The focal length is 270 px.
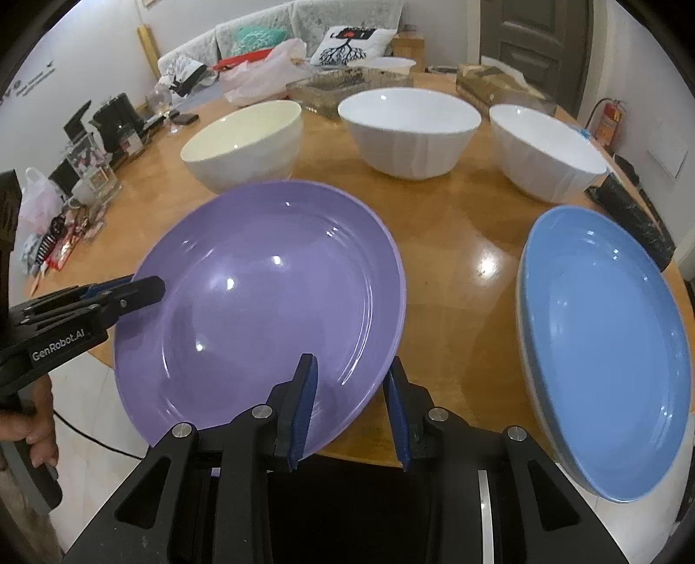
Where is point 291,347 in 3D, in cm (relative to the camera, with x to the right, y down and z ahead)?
(-3.1, 2.9, 14.9)

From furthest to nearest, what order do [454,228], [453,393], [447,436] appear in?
[454,228]
[453,393]
[447,436]

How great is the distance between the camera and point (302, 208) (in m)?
0.19

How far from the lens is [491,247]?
168mm

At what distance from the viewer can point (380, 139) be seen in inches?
6.36

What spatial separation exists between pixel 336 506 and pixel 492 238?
196 millimetres

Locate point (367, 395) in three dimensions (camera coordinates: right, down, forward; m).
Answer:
(0.009, 0.041, 0.103)

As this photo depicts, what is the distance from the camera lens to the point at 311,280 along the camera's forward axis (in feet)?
0.55

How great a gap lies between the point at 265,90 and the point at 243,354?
1.431 ft

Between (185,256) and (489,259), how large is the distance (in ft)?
0.75

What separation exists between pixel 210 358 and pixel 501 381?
0.17 meters

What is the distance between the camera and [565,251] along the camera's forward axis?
13.5cm

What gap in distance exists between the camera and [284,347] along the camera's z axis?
15.0 cm

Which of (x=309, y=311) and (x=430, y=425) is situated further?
(x=309, y=311)

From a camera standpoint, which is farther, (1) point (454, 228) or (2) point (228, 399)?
(1) point (454, 228)

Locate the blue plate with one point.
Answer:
(608, 347)

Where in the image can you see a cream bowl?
(248, 143)

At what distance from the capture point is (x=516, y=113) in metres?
0.18

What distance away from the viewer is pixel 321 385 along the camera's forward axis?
13.1 cm
